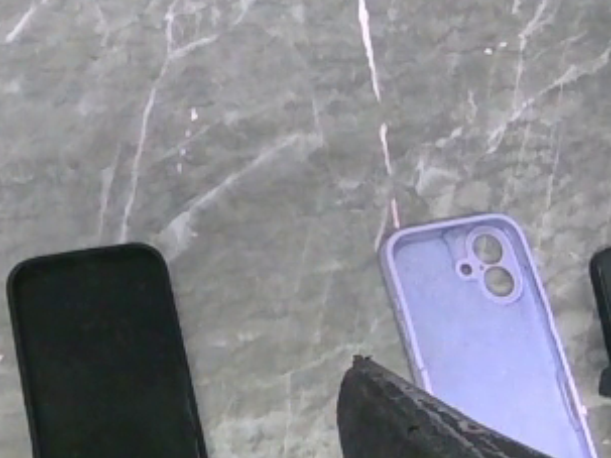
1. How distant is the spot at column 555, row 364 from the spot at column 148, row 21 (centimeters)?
27.0 centimeters
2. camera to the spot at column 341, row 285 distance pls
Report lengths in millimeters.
442 millimeters
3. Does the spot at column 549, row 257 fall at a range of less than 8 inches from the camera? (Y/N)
N
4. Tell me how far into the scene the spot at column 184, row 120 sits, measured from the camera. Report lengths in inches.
17.5 inches
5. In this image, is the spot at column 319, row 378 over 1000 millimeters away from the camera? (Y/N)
N
